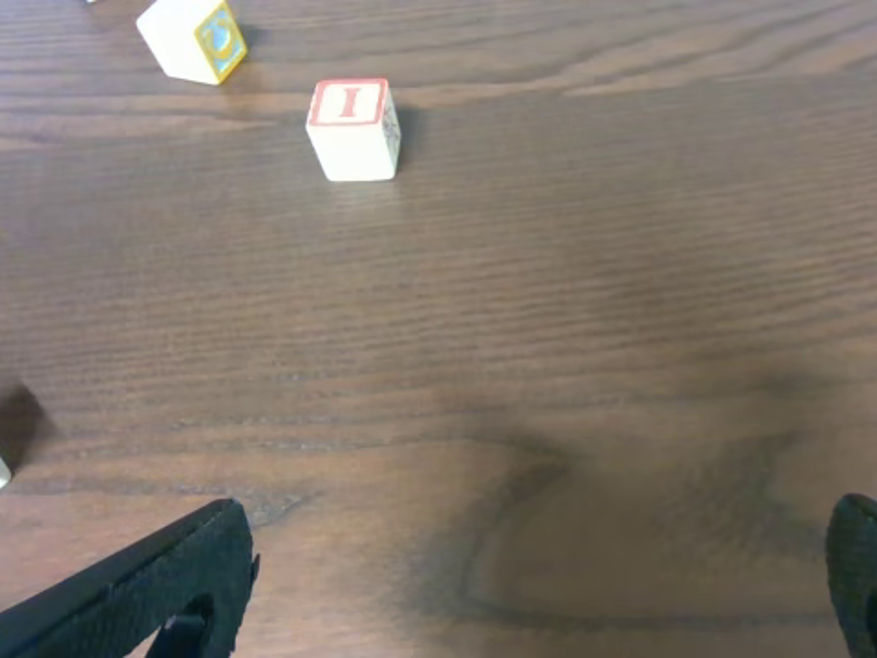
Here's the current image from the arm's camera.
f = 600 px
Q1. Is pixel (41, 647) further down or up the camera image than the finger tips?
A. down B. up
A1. A. down

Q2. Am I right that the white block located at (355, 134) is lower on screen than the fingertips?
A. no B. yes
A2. A. no

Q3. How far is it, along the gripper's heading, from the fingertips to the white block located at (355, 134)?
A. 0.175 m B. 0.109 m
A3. A. 0.175 m

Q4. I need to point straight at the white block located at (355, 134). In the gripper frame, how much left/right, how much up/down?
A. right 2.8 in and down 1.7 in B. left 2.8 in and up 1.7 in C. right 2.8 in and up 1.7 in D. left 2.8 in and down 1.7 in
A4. B. left 2.8 in and up 1.7 in

